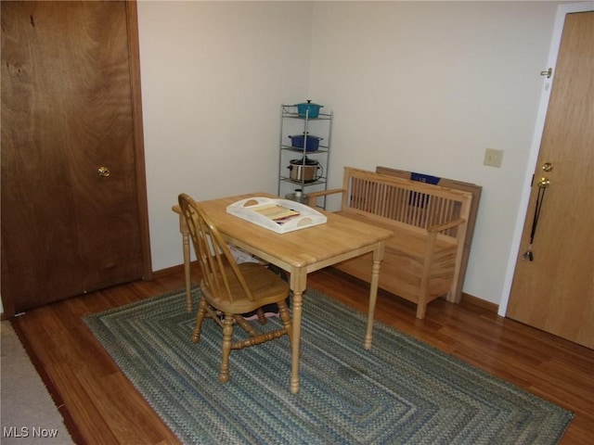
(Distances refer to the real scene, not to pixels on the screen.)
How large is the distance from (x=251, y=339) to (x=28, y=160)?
1.74m

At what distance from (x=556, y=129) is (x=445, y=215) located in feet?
2.88

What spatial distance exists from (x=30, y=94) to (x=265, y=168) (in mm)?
1889

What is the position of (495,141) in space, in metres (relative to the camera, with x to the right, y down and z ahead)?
(1.33, -0.55, 2.86)

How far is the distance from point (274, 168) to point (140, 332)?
1923 mm

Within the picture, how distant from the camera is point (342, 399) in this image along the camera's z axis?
2.10 metres

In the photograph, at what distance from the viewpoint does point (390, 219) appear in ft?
11.3

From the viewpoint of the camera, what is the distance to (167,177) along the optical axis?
321cm

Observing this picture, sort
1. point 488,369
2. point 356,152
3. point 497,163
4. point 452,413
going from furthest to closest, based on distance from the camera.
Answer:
point 356,152, point 497,163, point 488,369, point 452,413

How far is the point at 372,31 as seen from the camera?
3395 millimetres

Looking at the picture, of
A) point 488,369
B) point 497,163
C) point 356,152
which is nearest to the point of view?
point 488,369

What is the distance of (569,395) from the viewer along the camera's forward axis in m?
2.24

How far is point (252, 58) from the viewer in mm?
3475

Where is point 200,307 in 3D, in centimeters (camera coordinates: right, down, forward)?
(-55, 48, 242)

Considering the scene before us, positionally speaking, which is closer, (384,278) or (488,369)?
(488,369)

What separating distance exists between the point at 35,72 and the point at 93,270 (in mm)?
1330

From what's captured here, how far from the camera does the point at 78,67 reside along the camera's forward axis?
2.62m

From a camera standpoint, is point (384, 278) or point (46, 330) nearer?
point (46, 330)

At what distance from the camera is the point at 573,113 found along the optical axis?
251cm

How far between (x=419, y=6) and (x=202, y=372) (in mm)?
2861

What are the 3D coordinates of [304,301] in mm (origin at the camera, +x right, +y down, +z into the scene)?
(57, 573, 3070)

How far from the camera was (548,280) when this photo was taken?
277cm

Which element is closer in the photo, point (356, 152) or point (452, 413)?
point (452, 413)
